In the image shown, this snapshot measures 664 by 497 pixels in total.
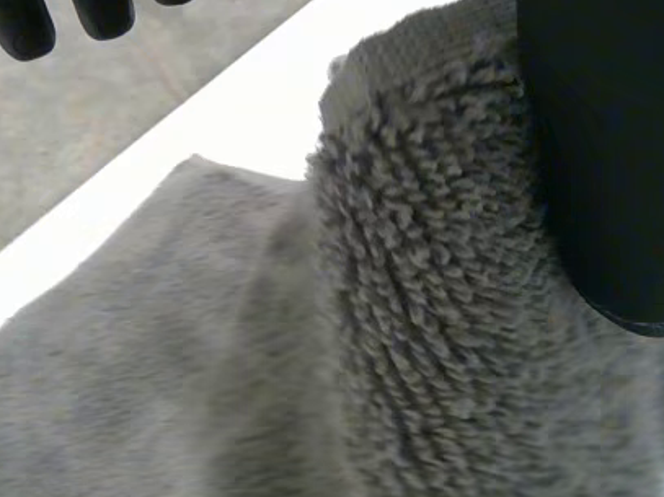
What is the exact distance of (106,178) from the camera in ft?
2.081

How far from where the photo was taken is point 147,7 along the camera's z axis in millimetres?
643

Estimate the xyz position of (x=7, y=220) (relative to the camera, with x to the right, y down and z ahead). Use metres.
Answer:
(-0.330, -0.028, 0.628)

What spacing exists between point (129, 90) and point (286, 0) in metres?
0.212

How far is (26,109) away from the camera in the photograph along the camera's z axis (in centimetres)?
61.1

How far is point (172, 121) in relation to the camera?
0.663 metres

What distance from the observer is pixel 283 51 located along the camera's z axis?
25.99 inches

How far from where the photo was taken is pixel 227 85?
2.177 feet

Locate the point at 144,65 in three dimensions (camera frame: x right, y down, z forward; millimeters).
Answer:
(-200, -195, 660)

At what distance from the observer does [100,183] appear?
63.3cm

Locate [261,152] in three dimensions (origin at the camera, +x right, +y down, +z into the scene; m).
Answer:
(-0.058, -0.079, 0.519)

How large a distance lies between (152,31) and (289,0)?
16.9 cm

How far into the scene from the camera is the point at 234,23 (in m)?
0.699

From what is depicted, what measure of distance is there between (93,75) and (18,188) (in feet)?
0.454

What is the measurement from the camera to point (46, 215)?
639mm
